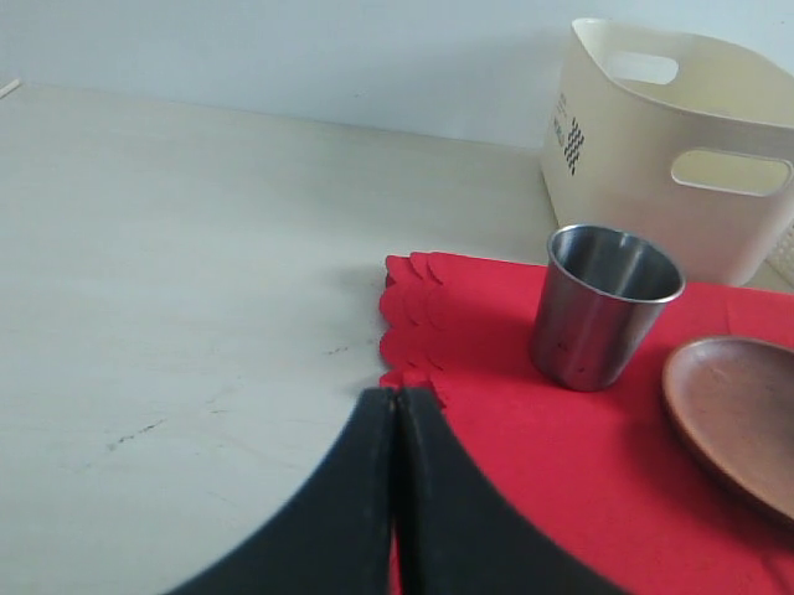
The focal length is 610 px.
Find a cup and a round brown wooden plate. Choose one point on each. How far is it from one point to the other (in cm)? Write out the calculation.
Cup: at (611, 282), depth ≈ 37.0 cm
Round brown wooden plate: at (728, 384), depth ≈ 37.4 cm
Offset across the image ≈ 9.5 cm
Depth offset = 37.4 − 37.0 = 0.4 cm
Distance = √(offset across the image² + depth offset²) = √(9.5² + 0.4²) = 9.5 cm
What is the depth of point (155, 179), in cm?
51.6
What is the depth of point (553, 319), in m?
0.344
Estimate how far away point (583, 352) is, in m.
0.339
